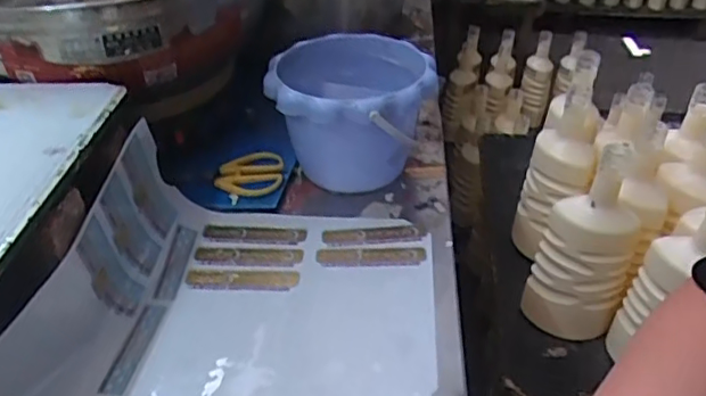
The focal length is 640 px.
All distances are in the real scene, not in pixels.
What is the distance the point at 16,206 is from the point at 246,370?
0.182 meters

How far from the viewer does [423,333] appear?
479 millimetres

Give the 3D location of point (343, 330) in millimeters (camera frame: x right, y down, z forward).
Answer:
(-7, 100, 487)

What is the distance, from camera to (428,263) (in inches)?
21.30

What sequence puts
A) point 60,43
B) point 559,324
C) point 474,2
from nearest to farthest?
point 60,43 < point 559,324 < point 474,2

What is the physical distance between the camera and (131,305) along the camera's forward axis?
508 mm

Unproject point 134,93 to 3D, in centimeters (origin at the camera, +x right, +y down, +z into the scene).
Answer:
(-18.8, -9.0, 55.7)

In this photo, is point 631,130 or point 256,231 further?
point 631,130

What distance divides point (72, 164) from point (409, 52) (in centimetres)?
33.7

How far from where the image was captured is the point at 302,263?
548 mm

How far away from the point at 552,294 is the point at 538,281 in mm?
24

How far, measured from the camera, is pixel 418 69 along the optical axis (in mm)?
617

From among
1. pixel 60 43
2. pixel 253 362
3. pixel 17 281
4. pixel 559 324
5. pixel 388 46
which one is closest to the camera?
pixel 17 281

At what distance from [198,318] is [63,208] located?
5.13 inches

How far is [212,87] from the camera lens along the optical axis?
68.2 centimetres

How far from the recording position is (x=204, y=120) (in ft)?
2.249

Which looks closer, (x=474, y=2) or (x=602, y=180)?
(x=602, y=180)

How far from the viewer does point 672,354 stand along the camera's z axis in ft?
1.006

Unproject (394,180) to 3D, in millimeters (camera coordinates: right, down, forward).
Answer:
(41, -17, 633)

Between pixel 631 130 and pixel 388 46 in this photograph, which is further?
pixel 631 130

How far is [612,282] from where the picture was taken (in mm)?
761

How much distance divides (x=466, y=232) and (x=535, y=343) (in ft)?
2.011

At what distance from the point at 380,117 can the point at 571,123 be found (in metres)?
0.421
